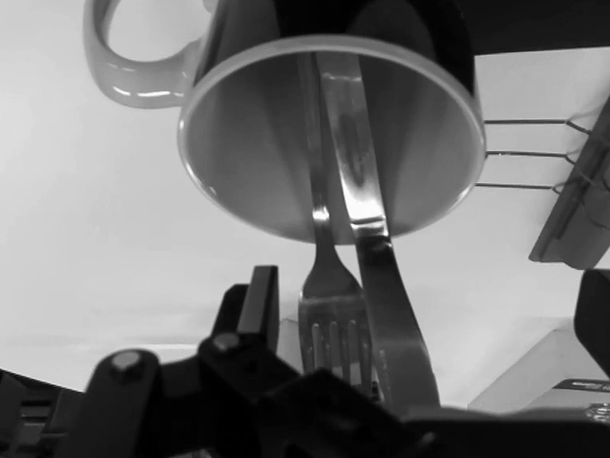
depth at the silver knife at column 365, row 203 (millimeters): 178
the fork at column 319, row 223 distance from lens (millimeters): 185
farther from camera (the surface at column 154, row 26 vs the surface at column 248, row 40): surface at column 154, row 26
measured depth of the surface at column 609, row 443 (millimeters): 82
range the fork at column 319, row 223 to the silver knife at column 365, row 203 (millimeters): 18
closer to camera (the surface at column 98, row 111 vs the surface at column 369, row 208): surface at column 369, row 208
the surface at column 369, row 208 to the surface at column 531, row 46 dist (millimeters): 126
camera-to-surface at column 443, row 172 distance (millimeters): 169
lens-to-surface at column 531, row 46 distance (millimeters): 240
